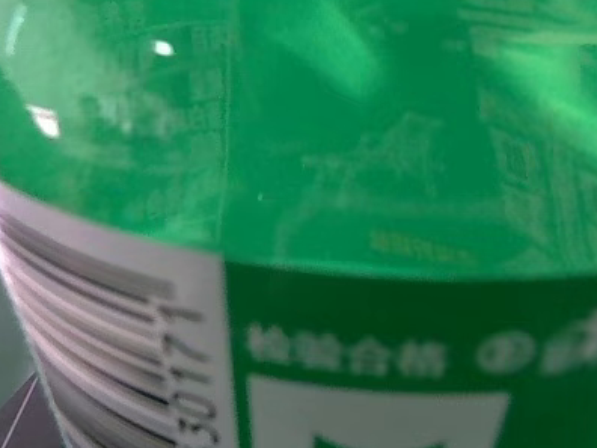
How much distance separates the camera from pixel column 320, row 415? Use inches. 2.1 in
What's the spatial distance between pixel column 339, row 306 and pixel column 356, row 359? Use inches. 0.2 in
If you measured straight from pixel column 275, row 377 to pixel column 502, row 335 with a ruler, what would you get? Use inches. 0.8 in
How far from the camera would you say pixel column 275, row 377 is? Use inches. 2.1 in
